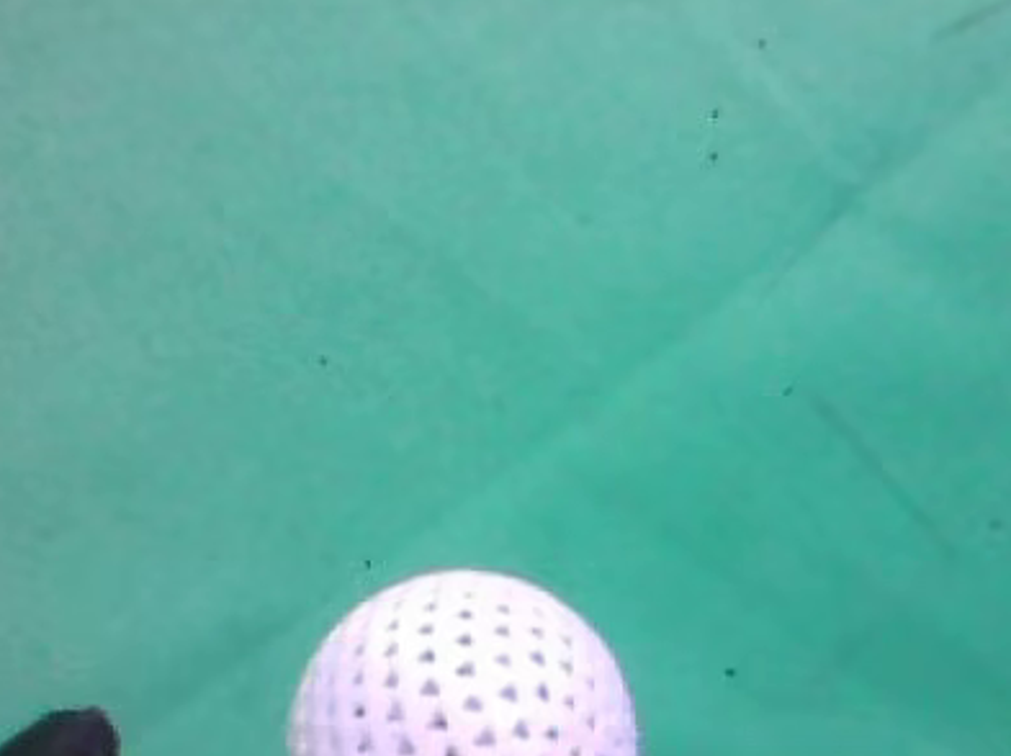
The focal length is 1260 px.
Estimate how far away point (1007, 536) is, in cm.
17.6
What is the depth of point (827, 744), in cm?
17.2
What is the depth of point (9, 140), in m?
0.178
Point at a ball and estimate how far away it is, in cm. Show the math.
Location: (464, 731)
Edge pixels: (289, 750), (636, 750)
Apparent span = 636 − 289 = 347 px
Real span ≈ 3.8 cm
Distance = focal length × real span ÷ apparent span = 1260 × 3.8 ÷ 347 = 13.8 cm
